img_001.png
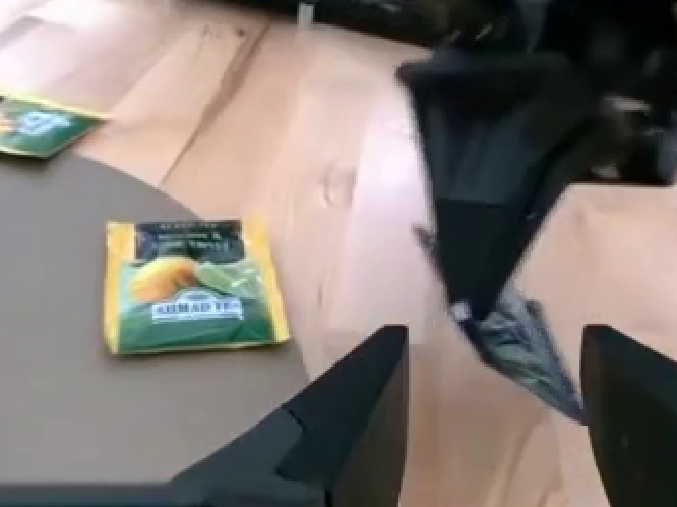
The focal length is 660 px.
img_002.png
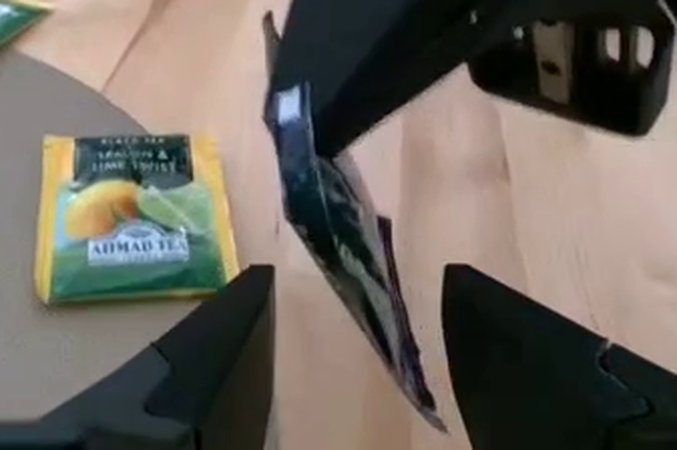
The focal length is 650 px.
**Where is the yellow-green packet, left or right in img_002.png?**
left

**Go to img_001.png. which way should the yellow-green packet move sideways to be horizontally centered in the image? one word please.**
right

